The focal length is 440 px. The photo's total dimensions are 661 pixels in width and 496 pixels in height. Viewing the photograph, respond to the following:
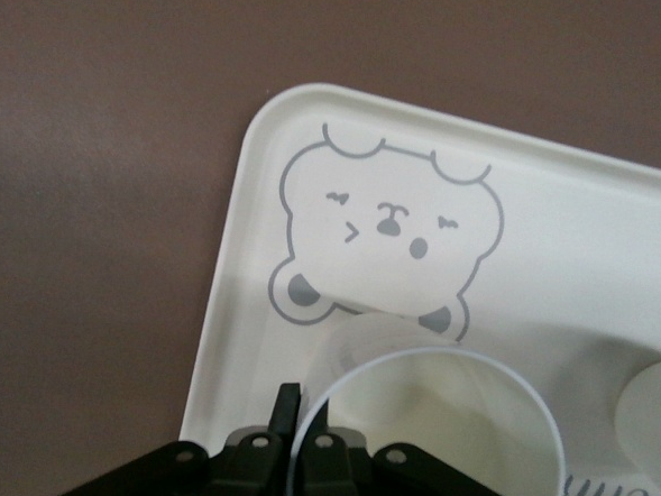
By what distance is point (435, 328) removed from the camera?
0.663 feet

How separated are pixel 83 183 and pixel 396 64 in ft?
0.494

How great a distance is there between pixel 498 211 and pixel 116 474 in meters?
0.178

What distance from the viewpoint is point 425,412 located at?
0.645 feet

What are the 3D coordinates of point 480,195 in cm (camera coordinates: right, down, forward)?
(6.9, -2.4, 20.1)

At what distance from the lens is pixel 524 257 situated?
203 mm

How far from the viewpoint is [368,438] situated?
201mm

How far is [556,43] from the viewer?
0.202m

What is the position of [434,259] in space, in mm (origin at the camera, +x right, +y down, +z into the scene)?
(48, 6, 201)

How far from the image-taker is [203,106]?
7.69 inches

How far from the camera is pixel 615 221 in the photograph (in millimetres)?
205

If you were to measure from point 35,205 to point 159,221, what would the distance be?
0.182ft

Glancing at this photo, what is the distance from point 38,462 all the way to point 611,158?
295mm

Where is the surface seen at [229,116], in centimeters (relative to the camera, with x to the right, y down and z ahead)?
(-4.5, -5.9, 19.6)

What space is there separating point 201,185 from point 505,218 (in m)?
0.140

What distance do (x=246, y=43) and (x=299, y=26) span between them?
0.025 m

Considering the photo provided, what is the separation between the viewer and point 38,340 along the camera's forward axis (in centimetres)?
19.5

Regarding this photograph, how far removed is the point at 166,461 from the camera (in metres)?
0.106
